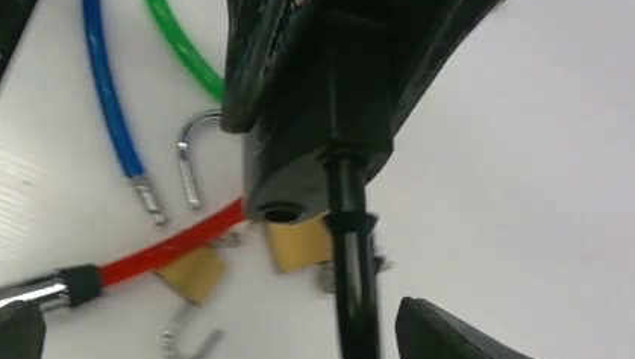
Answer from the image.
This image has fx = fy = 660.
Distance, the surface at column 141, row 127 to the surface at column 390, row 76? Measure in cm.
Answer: 26.2 centimetres
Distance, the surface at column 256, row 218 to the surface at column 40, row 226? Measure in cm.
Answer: 22.1 centimetres
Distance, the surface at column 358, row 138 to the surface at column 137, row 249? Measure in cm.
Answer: 25.7 centimetres
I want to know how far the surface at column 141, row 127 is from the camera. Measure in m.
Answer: 0.394 metres
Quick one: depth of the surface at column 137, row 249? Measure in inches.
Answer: 14.6 inches
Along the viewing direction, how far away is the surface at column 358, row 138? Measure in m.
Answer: 0.146 metres
